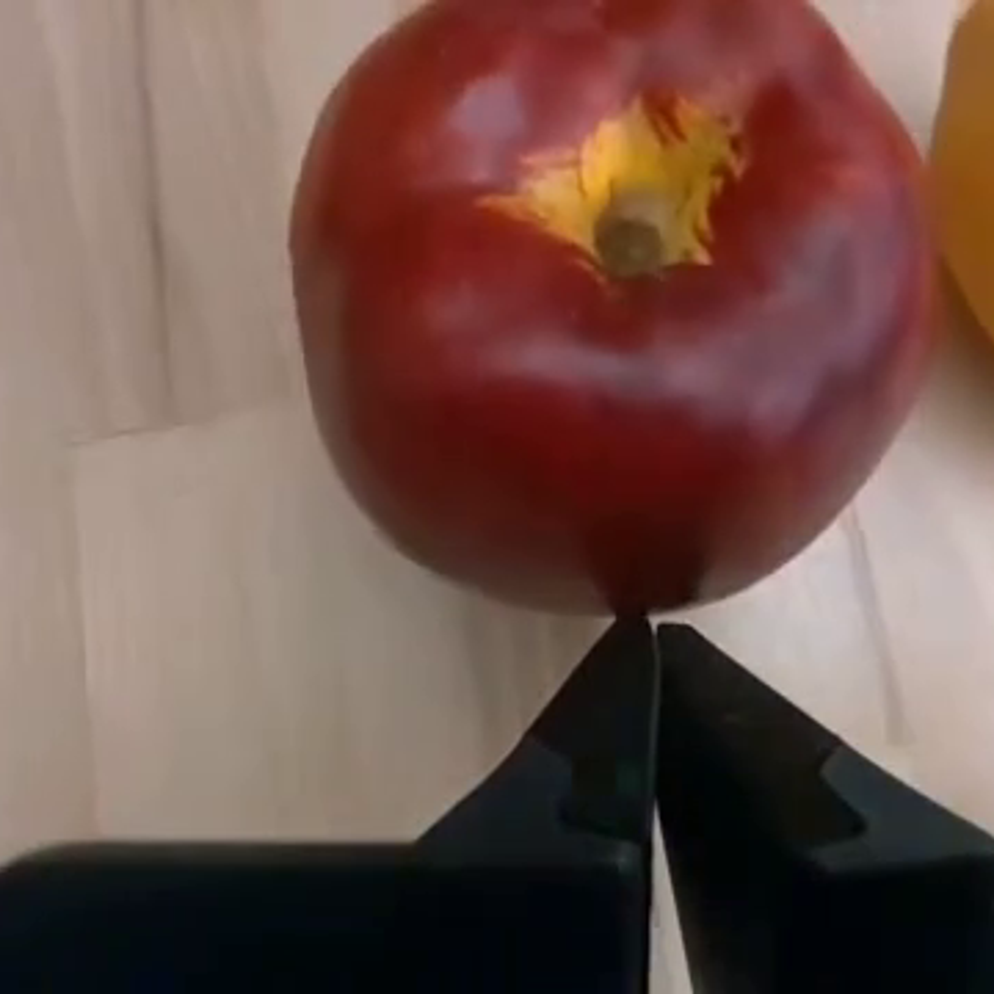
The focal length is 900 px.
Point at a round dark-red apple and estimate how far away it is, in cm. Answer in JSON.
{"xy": [611, 249], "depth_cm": 8.5}
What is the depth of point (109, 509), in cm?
16.2
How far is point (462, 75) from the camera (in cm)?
8.7
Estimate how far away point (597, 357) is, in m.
0.081
